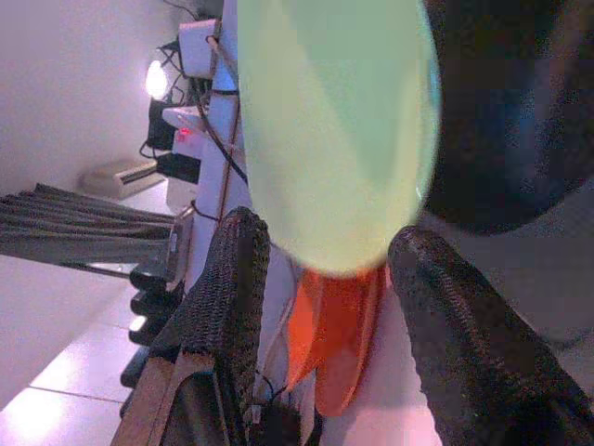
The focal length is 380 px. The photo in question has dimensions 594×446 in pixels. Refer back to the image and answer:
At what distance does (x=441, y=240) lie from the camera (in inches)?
3.54

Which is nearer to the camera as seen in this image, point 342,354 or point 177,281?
point 342,354

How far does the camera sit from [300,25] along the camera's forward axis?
8.96 inches

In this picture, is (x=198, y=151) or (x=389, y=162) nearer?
(x=389, y=162)

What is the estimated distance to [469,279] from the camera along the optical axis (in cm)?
7.4

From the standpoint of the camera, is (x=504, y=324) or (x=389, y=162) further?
(x=389, y=162)

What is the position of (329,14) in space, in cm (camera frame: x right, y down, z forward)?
(1.6, -11.6, 19.8)

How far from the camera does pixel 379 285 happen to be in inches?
13.84

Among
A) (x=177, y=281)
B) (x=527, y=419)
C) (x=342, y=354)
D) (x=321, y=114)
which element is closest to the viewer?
(x=527, y=419)

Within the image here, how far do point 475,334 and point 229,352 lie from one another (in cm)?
4.1

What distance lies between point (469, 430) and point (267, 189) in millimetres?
263

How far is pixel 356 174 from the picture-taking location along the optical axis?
206 millimetres

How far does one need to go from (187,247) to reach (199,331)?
54.1cm

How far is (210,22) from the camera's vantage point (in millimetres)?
480

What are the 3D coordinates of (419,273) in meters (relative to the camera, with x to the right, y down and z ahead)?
(0.027, 0.010, 0.083)

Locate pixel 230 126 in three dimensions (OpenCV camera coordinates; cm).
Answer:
(-9.7, -14.5, 52.5)

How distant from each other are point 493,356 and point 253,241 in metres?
0.055

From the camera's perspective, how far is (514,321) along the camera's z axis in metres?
0.065

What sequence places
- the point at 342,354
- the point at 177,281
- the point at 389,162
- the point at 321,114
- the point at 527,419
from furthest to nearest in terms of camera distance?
1. the point at 177,281
2. the point at 342,354
3. the point at 321,114
4. the point at 389,162
5. the point at 527,419

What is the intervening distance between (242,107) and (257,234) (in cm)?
24.2

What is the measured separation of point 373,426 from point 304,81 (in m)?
0.264

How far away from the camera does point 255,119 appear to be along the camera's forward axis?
29.9cm

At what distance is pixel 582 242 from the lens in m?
0.127
